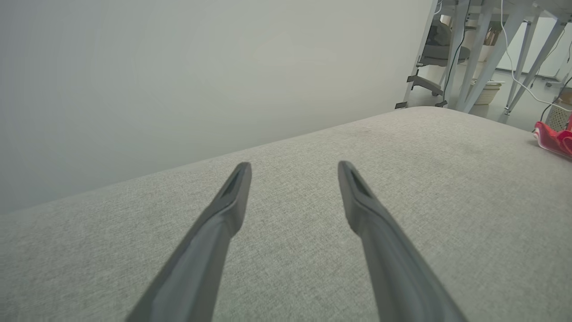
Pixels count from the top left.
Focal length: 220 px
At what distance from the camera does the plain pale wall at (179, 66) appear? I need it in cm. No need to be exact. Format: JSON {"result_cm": 36}
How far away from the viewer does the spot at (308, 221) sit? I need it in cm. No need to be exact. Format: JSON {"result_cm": 17}
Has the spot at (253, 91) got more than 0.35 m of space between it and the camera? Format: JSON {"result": true}
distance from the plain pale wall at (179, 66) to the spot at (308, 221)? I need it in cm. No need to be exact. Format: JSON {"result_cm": 34}
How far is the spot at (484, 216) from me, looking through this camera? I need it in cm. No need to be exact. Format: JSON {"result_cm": 18}
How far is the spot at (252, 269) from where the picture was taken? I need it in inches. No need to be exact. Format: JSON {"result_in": 5}
